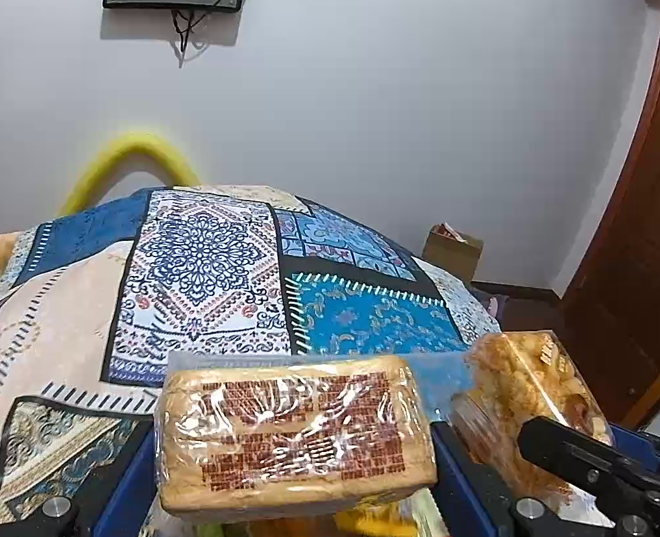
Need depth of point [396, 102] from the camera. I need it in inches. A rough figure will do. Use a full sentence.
The camera sees point [396, 102] at a depth of 50 inches.
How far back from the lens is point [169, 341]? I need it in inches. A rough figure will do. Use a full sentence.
Point [169, 341] sits 13 inches from the camera.
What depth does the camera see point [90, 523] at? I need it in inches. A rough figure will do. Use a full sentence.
The distance from the camera to point [90, 523] is 2 inches.
